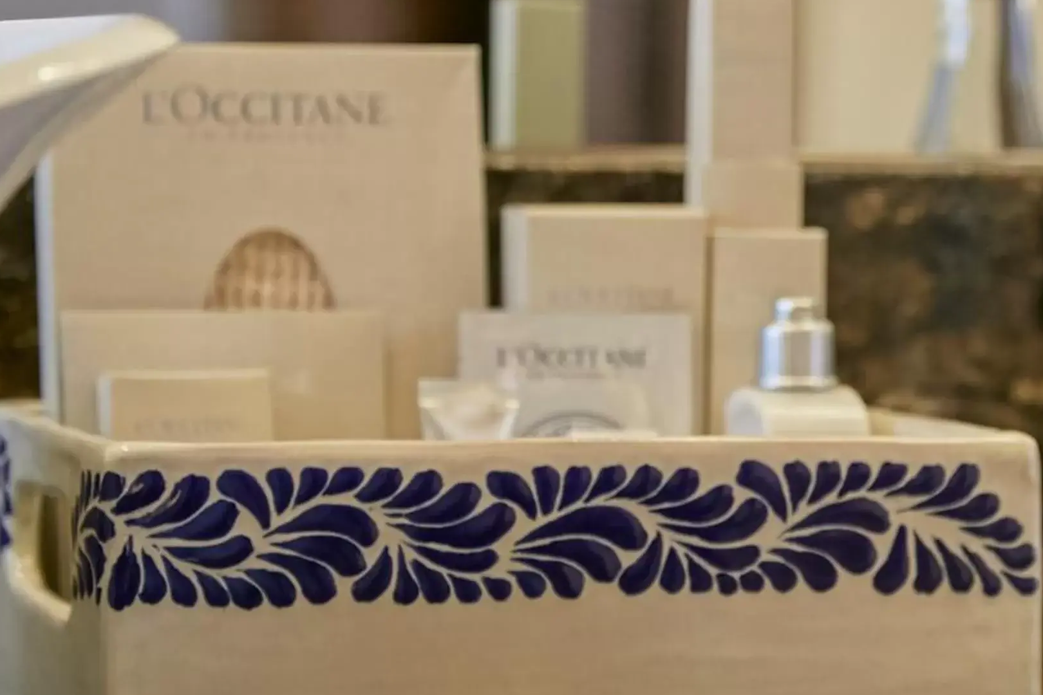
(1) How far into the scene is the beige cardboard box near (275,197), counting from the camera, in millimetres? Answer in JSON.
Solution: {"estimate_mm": 915}
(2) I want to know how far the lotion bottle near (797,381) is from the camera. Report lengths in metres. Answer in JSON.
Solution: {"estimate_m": 0.888}
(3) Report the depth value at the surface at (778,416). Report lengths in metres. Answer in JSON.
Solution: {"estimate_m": 0.868}
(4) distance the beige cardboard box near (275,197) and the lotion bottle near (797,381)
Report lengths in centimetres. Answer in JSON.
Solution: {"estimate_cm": 14.7}
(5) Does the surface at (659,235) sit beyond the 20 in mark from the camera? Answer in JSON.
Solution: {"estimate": true}
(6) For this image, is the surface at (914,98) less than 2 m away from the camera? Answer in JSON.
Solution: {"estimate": true}
